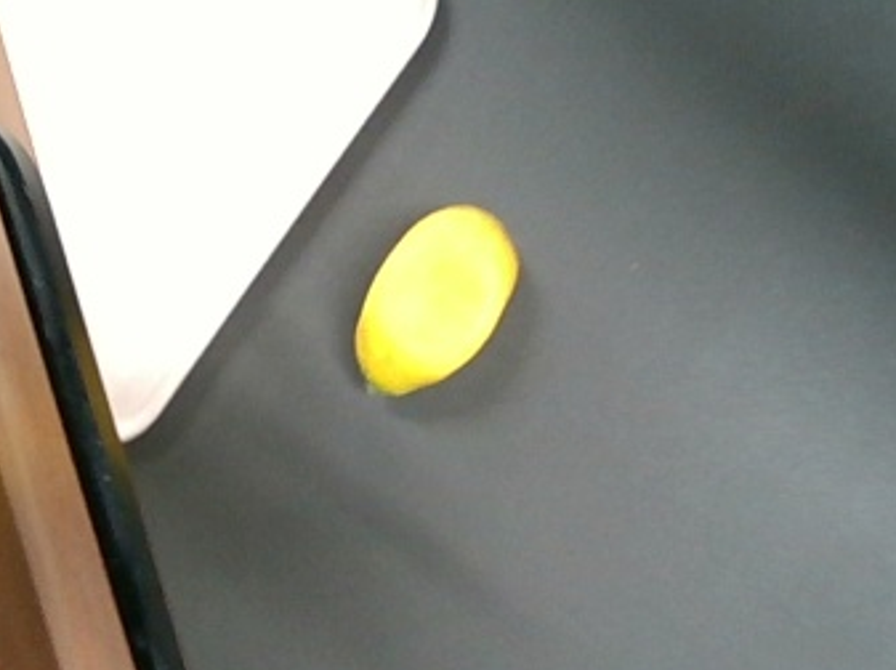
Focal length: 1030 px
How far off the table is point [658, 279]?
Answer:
Measured up from the table, point [658, 279] is at 0.0 cm.
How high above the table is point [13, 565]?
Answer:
Measured up from the table, point [13, 565] is at 26.1 cm.
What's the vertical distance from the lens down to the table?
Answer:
The camera is 45.8 cm above the table.
